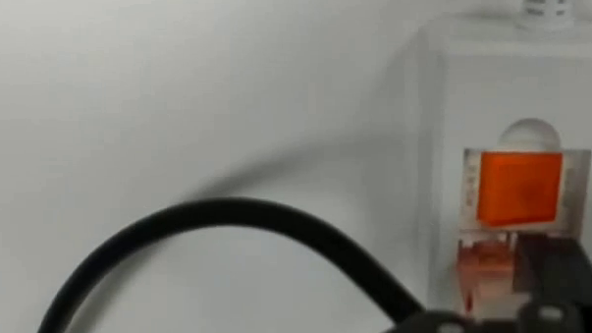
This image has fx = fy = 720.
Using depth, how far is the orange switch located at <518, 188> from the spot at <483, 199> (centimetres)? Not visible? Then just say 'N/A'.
1.0cm

